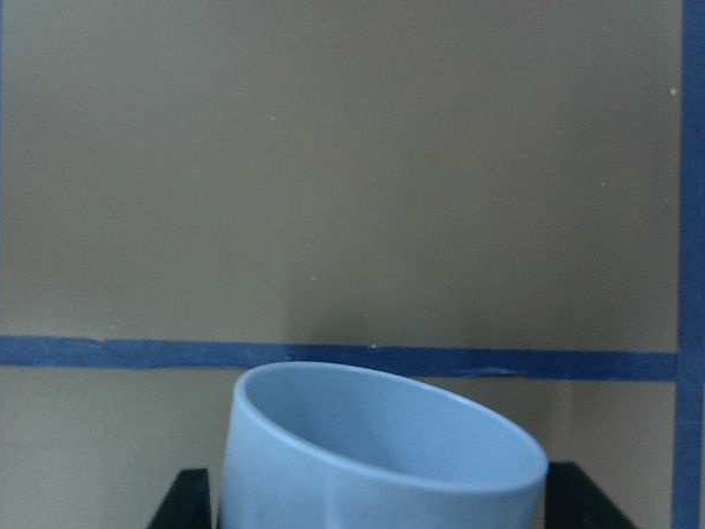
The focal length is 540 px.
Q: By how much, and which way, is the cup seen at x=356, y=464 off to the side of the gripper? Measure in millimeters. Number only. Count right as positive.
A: -7
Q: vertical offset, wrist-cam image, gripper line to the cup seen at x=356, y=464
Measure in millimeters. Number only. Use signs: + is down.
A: -23
